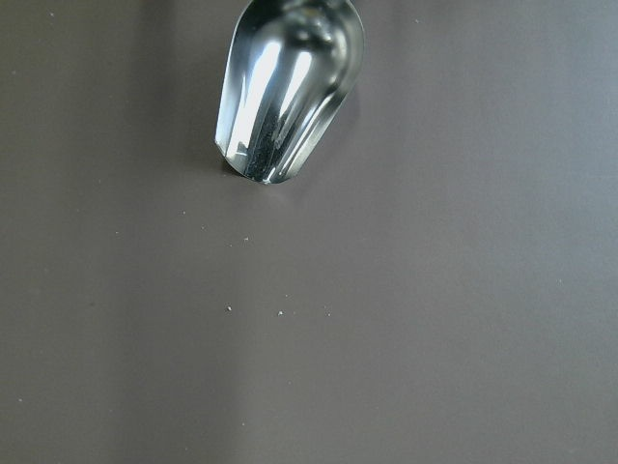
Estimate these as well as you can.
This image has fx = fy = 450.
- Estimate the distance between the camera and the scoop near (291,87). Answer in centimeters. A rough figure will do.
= 34
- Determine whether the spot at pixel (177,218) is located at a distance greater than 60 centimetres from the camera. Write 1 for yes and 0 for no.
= 0
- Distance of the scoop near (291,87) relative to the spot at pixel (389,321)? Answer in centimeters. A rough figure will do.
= 20
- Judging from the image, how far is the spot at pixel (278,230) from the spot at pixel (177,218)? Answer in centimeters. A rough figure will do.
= 8
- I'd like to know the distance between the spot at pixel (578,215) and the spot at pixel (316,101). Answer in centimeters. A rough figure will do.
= 23
